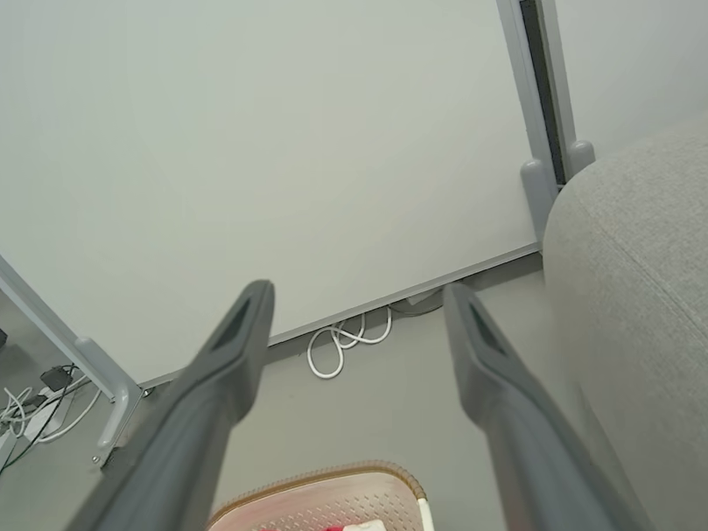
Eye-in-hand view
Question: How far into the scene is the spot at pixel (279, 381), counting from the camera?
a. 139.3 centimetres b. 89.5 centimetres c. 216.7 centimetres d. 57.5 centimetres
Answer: b

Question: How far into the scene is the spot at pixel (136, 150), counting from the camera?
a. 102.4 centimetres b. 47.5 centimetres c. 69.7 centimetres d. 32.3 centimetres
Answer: c

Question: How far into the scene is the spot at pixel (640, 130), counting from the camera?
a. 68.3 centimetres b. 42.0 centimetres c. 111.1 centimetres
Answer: a

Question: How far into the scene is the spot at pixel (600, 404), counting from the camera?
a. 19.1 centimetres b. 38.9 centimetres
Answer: b

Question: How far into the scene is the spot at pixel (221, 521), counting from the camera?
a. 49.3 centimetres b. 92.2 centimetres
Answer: a

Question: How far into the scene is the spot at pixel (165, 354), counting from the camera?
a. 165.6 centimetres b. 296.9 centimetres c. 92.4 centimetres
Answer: c

